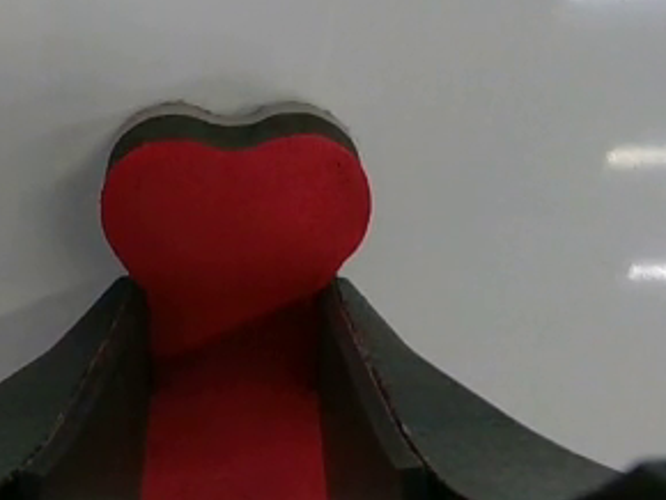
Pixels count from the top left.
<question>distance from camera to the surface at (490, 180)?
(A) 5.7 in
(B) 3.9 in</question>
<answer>(A) 5.7 in</answer>
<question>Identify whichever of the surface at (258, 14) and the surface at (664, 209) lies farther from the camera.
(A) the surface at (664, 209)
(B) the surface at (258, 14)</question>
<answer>(A) the surface at (664, 209)</answer>
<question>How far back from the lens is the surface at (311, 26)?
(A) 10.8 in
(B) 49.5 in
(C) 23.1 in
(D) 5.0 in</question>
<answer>(D) 5.0 in</answer>
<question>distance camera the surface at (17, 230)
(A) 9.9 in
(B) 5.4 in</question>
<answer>(B) 5.4 in</answer>
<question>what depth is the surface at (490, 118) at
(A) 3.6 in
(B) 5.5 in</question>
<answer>(B) 5.5 in</answer>
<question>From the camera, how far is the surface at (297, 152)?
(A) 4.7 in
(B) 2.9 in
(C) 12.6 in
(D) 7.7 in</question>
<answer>(A) 4.7 in</answer>
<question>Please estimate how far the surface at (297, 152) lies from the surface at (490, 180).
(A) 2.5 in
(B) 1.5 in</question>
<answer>(B) 1.5 in</answer>
